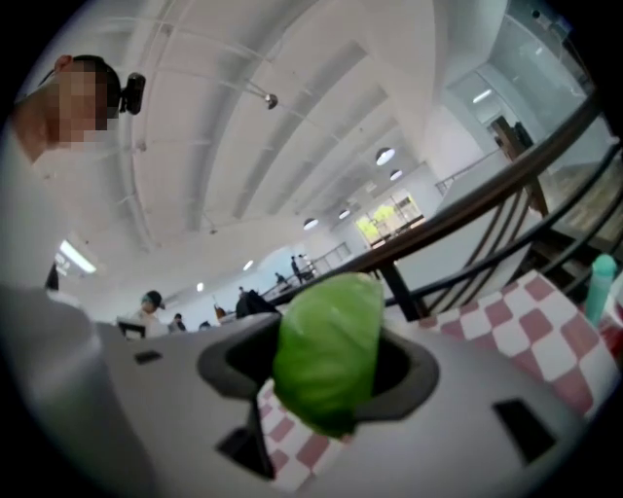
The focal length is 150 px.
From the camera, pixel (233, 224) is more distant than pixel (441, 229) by 4.27 m.
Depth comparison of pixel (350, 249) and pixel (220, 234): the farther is pixel (350, 249).
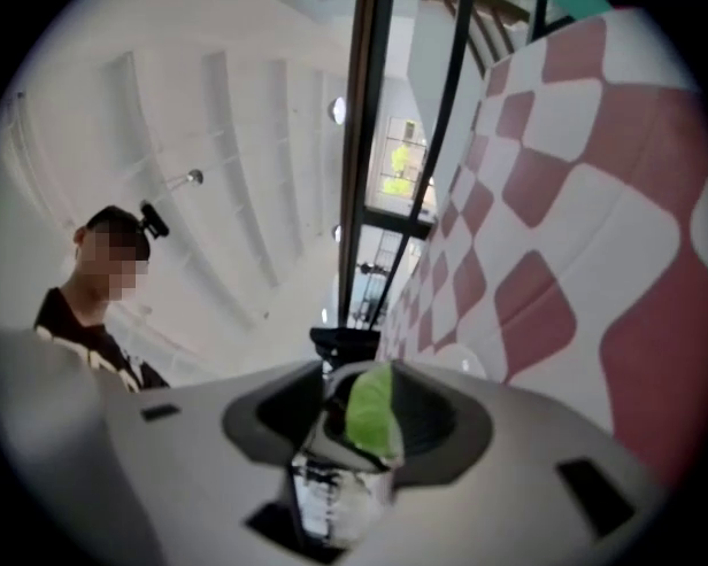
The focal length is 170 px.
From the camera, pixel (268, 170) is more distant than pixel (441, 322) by 3.08 m.
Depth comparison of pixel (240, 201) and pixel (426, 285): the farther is pixel (240, 201).
